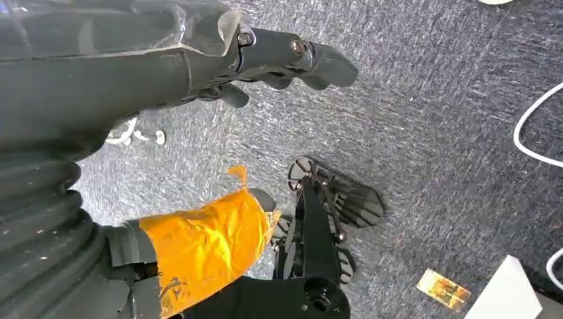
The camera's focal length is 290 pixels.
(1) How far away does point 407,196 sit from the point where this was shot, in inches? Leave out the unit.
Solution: 23.0
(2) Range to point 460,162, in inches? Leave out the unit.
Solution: 20.7
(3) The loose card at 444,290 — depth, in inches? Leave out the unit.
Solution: 22.6
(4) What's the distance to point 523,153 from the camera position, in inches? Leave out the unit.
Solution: 18.8
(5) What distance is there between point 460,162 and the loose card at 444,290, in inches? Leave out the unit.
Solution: 10.4
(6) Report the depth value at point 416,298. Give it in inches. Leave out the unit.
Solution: 23.9
